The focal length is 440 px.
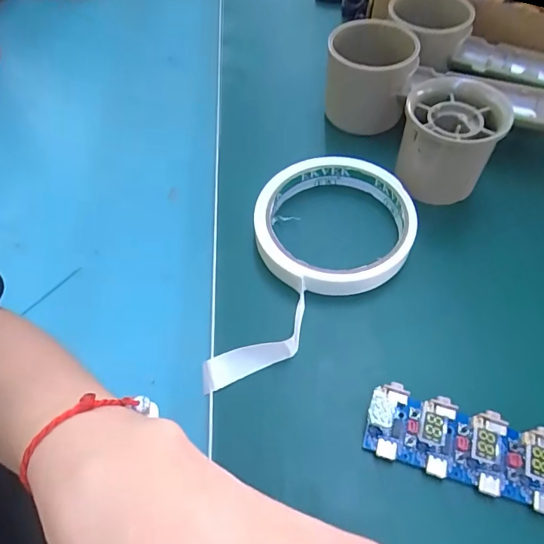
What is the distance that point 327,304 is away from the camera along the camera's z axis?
0.245 metres

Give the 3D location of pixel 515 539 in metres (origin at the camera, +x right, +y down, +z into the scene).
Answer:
(0.101, 0.111, 0.184)

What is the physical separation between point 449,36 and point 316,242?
6.45 inches

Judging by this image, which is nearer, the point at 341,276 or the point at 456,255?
the point at 341,276

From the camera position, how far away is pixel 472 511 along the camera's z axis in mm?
189

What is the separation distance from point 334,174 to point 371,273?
83mm

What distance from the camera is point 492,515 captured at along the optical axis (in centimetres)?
18.7

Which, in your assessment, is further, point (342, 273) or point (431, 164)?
point (431, 164)

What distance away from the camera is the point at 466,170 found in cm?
26.0

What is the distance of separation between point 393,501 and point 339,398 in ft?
0.162

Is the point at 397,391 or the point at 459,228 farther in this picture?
the point at 459,228

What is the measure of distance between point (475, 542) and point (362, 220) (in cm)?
18.9

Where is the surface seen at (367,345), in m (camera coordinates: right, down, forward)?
(0.050, 0.039, 0.231)

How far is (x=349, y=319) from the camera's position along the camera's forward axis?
0.240 metres

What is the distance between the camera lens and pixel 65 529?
4.82 inches

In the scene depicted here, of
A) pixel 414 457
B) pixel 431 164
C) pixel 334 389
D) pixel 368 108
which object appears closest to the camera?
pixel 414 457

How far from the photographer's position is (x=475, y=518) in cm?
18.9

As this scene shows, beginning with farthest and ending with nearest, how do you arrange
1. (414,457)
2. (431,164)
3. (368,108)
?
(368,108) → (431,164) → (414,457)

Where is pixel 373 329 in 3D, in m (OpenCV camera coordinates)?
(0.054, 0.031, 0.236)

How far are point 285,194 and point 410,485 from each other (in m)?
0.174

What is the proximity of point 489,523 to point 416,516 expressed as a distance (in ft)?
0.097

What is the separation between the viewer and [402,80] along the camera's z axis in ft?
0.918

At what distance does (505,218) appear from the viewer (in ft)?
0.911
